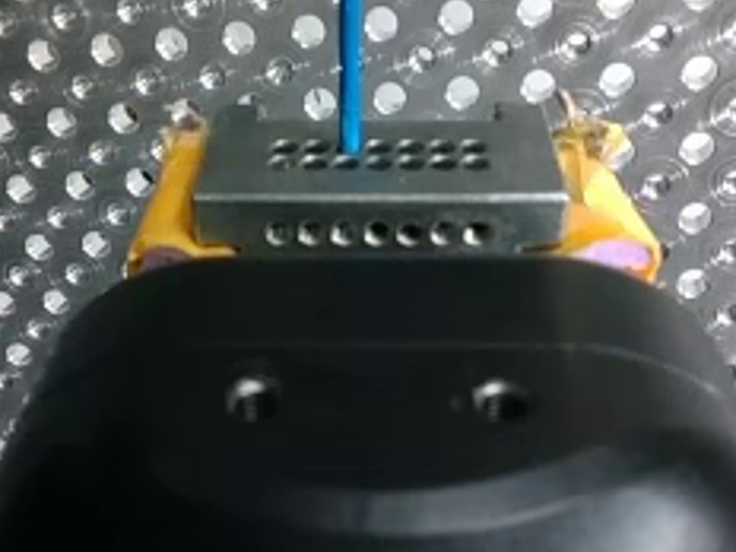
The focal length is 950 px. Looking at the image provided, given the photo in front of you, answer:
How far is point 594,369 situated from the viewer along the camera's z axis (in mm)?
80

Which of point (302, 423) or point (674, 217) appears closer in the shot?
point (302, 423)

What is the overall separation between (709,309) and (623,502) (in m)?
0.221

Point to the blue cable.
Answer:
(353, 14)

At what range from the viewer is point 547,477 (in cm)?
7.2

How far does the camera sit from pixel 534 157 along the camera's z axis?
0.130 m

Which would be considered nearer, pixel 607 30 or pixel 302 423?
pixel 302 423

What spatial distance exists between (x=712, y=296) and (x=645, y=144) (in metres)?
0.050

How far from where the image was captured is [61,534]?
73 mm

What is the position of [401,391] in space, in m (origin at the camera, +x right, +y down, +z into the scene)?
(0.003, 0.009, 0.077)

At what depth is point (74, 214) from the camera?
0.985 ft

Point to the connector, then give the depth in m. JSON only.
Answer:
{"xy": [372, 179], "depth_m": 0.128}

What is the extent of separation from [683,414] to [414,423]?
0.022m

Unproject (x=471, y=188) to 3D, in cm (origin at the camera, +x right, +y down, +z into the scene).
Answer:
(1.4, -1.2, 12.6)

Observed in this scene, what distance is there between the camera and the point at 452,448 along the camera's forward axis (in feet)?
0.239

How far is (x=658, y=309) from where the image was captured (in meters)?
0.090

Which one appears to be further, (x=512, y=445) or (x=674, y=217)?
(x=674, y=217)

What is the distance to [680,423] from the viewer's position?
77mm

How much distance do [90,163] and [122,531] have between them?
236mm
